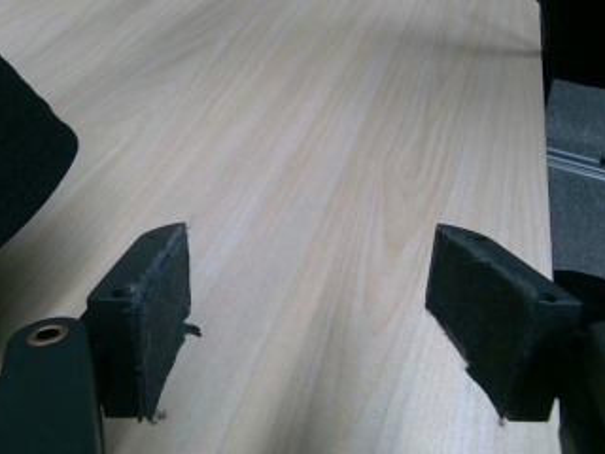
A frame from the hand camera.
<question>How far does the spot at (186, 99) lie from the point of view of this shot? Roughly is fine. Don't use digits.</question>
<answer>ten inches</answer>
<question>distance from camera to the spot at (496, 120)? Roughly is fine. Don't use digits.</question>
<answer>eleven inches</answer>
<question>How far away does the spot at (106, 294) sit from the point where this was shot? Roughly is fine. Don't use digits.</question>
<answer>three inches</answer>
